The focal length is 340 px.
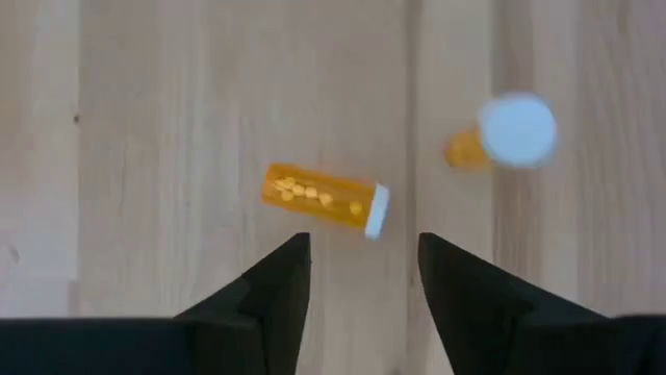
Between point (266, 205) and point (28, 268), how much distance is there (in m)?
0.14

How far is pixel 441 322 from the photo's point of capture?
0.09m

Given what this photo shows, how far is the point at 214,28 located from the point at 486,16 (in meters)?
0.15

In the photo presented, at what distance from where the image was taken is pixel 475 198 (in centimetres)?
18.4

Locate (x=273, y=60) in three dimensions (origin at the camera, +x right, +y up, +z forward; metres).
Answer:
(-0.035, 0.072, 0.188)

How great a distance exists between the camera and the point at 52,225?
19.1 centimetres

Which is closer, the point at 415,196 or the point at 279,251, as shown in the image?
the point at 279,251

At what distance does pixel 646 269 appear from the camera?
0.593 ft

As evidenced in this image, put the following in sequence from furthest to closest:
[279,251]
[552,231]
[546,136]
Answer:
1. [552,231]
2. [546,136]
3. [279,251]

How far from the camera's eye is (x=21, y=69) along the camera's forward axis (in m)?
0.19

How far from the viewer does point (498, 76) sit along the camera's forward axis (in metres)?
0.18

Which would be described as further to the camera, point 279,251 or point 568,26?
point 568,26

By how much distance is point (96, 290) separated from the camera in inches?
7.48

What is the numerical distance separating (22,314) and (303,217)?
0.17m

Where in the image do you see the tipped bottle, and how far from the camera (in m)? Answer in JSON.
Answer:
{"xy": [324, 200], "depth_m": 0.172}

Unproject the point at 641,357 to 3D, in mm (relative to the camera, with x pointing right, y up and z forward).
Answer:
(34, -18, 37)

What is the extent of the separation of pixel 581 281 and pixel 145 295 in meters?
0.24

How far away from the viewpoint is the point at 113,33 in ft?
0.62

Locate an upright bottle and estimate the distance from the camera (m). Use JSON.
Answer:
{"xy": [508, 132], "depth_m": 0.124}
